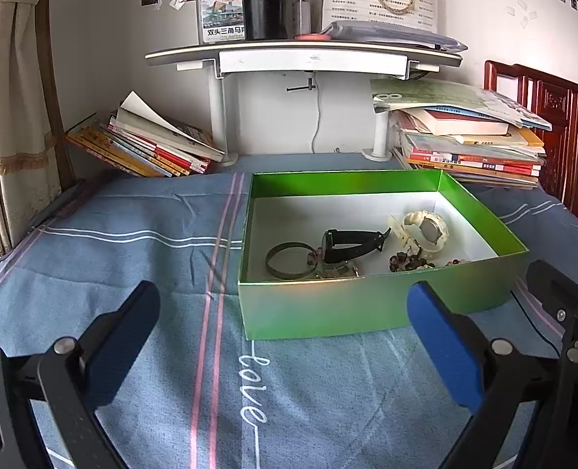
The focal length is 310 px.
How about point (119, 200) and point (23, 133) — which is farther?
point (119, 200)

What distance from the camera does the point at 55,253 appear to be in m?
0.347

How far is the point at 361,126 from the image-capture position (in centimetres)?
66.6

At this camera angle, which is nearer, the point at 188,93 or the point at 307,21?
the point at 307,21

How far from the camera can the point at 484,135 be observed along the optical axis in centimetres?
43.1

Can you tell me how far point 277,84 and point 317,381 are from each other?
584 mm

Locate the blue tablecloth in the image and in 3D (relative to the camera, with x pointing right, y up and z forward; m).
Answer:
[182, 376], at (-0.087, -0.122, 0.226)

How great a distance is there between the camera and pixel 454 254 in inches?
13.69

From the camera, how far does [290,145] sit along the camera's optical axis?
687 millimetres

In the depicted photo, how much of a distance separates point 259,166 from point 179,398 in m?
0.492

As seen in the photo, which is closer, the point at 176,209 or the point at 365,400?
the point at 365,400

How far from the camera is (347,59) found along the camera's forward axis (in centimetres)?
33.0

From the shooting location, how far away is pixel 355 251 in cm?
34.0

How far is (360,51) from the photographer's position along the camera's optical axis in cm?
32.6

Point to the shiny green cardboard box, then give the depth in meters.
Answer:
(361, 307), 0.240 meters

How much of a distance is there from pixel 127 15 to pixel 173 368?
69.3 centimetres

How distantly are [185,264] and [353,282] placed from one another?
21.2 cm

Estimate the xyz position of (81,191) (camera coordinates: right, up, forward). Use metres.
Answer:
(-0.408, 0.072, 0.494)

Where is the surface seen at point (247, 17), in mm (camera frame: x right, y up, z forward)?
(-58, 308, 351)
